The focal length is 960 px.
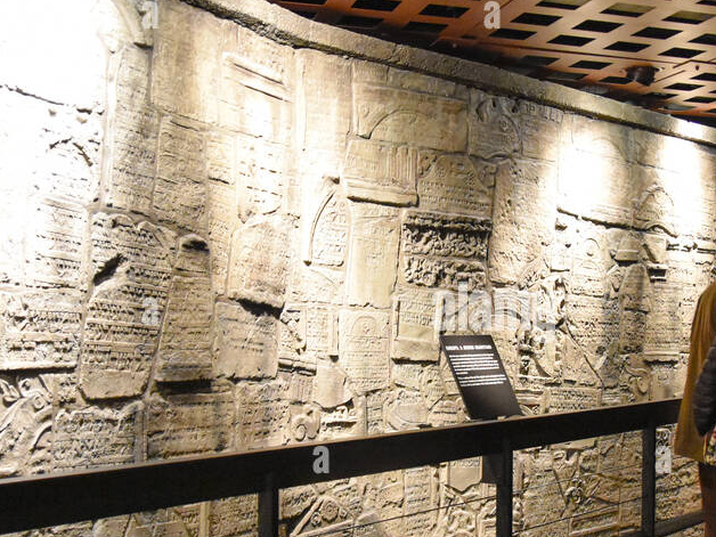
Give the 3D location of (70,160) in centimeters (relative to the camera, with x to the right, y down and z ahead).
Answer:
(-89, -33, 325)

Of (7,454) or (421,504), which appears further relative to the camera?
(421,504)

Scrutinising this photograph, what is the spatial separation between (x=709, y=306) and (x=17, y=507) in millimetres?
2340

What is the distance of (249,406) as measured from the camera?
152 inches

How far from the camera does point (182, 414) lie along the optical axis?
359 cm

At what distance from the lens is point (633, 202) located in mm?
5725

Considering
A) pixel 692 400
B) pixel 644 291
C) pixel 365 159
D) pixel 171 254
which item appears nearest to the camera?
pixel 692 400

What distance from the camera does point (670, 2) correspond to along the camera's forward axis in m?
4.00

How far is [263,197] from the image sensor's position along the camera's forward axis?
3.94 meters

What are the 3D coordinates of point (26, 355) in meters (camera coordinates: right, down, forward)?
(-1.00, 0.27, 3.11)

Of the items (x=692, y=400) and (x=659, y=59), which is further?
(x=659, y=59)

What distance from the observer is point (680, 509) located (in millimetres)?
6178

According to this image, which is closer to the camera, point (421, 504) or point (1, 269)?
point (1, 269)

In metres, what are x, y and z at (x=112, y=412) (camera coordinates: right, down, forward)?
(-0.82, 0.49, 3.35)

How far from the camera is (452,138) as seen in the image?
4749mm

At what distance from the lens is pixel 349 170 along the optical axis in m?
4.29

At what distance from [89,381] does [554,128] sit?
301 centimetres

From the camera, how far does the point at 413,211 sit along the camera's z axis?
15.0 feet

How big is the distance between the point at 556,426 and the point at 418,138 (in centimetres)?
199

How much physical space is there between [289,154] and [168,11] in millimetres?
730

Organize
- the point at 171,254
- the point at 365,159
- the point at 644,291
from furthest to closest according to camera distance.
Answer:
1. the point at 644,291
2. the point at 365,159
3. the point at 171,254

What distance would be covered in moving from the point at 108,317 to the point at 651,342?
369 centimetres

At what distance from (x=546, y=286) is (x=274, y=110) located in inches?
76.9
